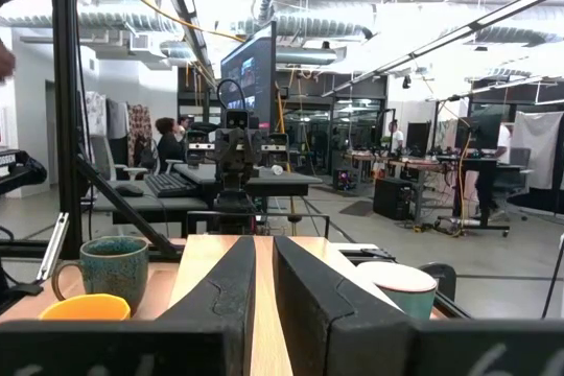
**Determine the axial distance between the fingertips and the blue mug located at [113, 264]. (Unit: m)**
0.323 meters from the fingertips.

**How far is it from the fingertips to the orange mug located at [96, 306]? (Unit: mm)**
I estimate 350 millimeters.

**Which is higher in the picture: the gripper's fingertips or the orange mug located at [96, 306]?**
The gripper's fingertips are higher in the picture.

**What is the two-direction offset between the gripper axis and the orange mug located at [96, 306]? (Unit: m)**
Move the gripper 0.171 meters to the left and 0.210 meters down.

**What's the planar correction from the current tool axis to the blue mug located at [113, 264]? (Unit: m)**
The in-plane displacement from the gripper axis to the blue mug located at [113, 264] amounts to 0.186 meters to the left and 0.219 meters down.

